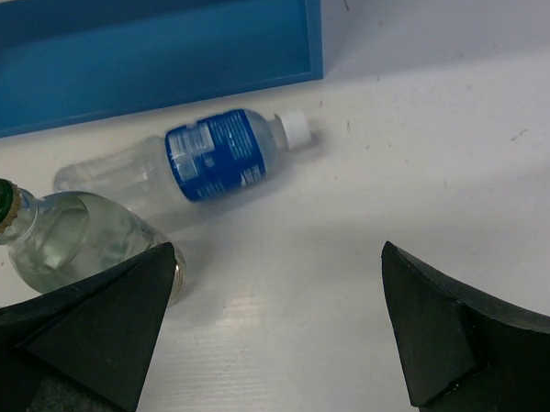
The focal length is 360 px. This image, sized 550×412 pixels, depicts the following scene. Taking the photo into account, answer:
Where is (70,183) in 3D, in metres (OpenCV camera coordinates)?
(-0.200, -0.022, 0.358)

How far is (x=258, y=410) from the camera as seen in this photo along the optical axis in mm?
262

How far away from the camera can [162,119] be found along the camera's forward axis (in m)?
0.370

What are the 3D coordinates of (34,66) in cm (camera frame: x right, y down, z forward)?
(-26.8, -15.5, 41.0)

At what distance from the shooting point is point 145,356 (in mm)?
122

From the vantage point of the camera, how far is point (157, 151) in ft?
1.170

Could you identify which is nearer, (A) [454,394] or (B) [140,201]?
(A) [454,394]

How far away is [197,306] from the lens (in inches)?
11.66

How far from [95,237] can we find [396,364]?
220 mm

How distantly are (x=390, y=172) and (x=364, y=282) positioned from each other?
0.101 meters

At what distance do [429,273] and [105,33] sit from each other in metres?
0.447

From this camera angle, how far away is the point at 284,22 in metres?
0.384

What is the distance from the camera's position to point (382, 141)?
0.327 meters

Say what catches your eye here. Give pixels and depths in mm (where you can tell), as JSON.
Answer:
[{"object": "short bottle", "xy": [71, 243], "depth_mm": 189}, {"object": "clear blue-label bottle", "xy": [199, 161]}]

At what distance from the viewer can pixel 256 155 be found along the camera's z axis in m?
0.280

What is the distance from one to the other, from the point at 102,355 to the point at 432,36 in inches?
15.72

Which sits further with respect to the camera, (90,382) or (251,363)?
(251,363)

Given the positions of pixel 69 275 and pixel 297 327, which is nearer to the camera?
pixel 69 275
